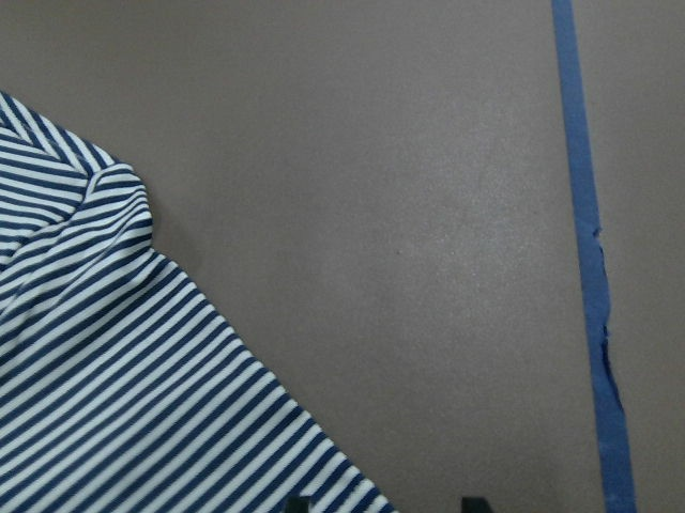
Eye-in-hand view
Depth to the point at x=168, y=478, please. Use cm.
~16.5 cm
What's the z-distance of the point at x=362, y=286 from the camera? Use cm.
~19.5 cm
Distance of the point at x=109, y=46 relative to the point at x=135, y=26? Use cm.
~1.8 cm
